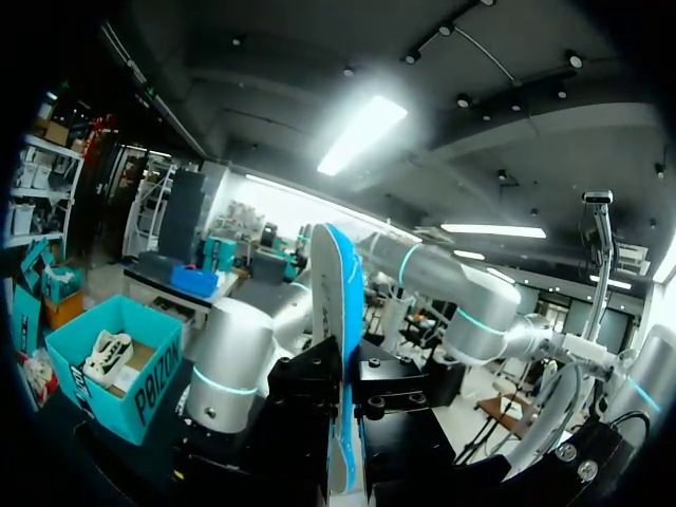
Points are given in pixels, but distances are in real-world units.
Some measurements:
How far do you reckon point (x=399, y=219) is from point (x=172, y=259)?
6.04 m

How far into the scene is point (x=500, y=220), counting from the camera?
4.10 m

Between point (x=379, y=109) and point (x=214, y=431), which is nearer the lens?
Point (x=214, y=431)

